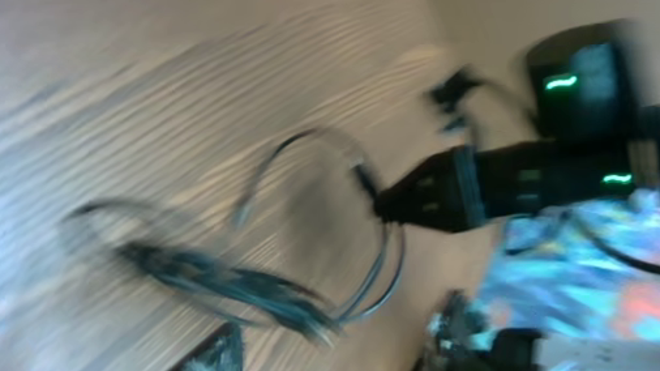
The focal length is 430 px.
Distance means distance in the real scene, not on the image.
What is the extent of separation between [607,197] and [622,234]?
824 mm

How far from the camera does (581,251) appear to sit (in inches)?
39.39

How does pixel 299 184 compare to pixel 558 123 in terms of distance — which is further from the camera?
pixel 299 184

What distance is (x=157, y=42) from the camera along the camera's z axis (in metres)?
0.414

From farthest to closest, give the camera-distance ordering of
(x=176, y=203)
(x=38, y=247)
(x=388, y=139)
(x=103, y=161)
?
1. (x=388, y=139)
2. (x=176, y=203)
3. (x=103, y=161)
4. (x=38, y=247)

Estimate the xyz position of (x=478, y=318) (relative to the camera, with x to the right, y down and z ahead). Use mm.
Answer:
(242, 217, 680)

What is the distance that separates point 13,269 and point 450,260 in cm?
60.1

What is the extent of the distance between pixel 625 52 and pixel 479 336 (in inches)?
20.45

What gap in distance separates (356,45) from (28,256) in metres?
0.519

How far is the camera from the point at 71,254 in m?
0.317

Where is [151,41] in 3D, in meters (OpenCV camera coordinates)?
(-0.169, -0.137, 0.409)

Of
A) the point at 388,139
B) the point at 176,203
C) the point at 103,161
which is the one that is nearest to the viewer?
the point at 103,161

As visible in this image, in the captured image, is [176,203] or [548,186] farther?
[176,203]

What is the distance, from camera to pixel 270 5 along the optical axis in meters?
0.542

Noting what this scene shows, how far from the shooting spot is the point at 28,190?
30.8cm

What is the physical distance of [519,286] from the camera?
1126mm

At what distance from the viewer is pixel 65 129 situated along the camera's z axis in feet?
1.101

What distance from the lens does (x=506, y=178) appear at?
32.0 centimetres

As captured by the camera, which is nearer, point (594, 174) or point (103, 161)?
point (594, 174)

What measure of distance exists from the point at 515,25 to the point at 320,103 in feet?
1.716

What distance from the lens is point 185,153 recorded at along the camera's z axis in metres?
0.406

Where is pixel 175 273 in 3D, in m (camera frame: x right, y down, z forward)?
(-0.134, 0.077, 0.370)

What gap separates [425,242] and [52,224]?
1.671 ft
